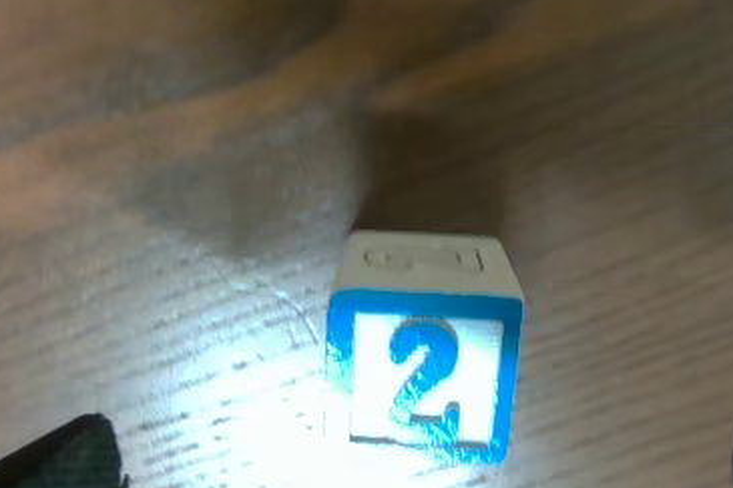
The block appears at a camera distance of 0.099 metres.
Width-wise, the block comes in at 0.029 metres.
